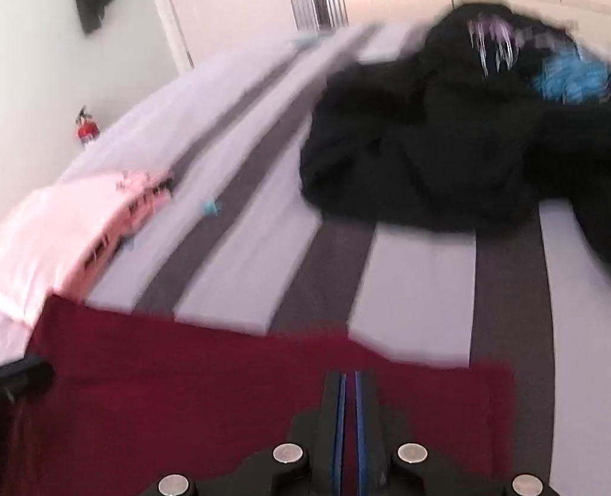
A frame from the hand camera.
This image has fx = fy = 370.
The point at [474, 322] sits 154 mm from the camera.
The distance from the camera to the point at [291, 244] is 224 mm.
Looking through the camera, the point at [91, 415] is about 137 mm away.
